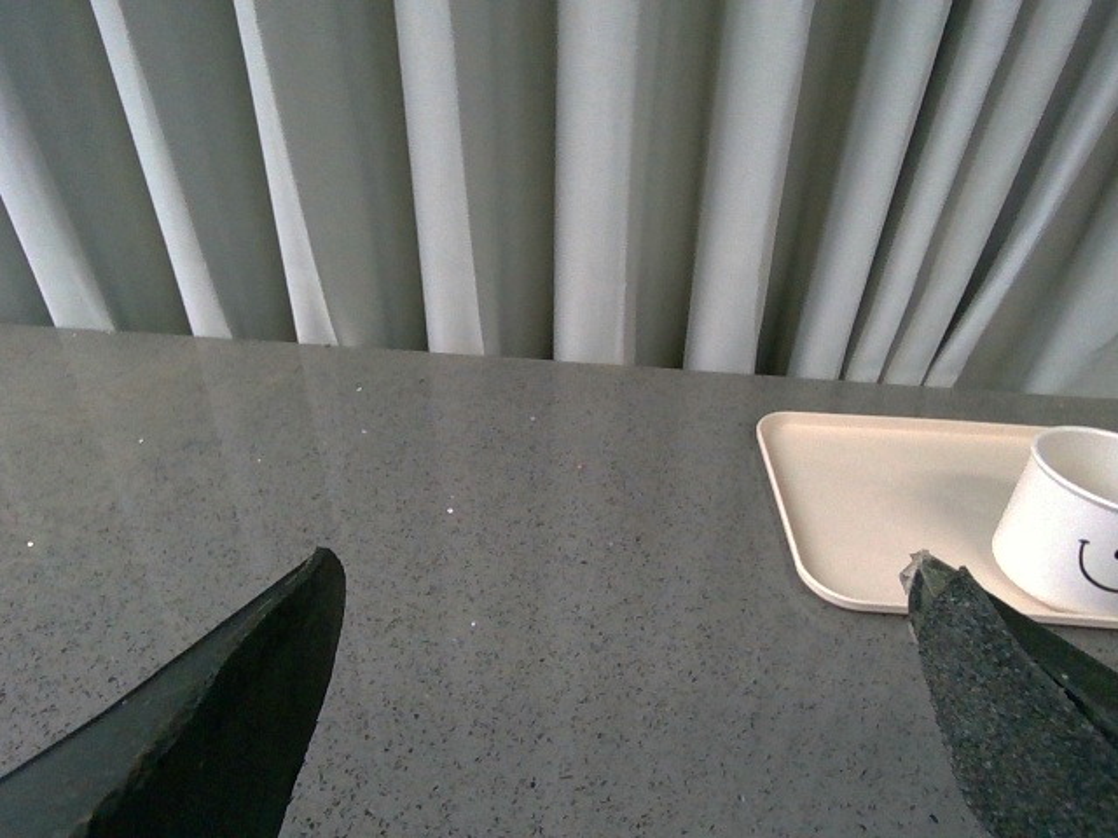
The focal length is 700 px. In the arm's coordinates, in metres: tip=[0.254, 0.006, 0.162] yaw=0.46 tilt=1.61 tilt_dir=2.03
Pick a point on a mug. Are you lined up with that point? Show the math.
Mug: at (1057, 528)
Where the gripper would land if lowered vertically: below the image
Offset right in the image ≈ 0.291 m
Offset up in the image ≈ 0.249 m
Image right, in the arm's axes = (cos(yaw), sin(yaw)) = (cos(0.46), sin(0.46)) = (0.896, 0.444)
Image up, in the arm's axes = (-sin(yaw), cos(yaw)) = (-0.444, 0.896)
Move = offset right × image right + offset up × image up = 0.291 × (0.896, 0.444) + 0.249 × (-0.444, 0.896) = (0.150, 0.352) m
New position = tip + move = (0.254, 0.006) + (0.150, 0.352) = (0.404, 0.358) m
Distance to move = √(0.150² + 0.352²) = 0.383 m
Lined up (within 0.02 m)? 0.383 ≥ 0.02, so no
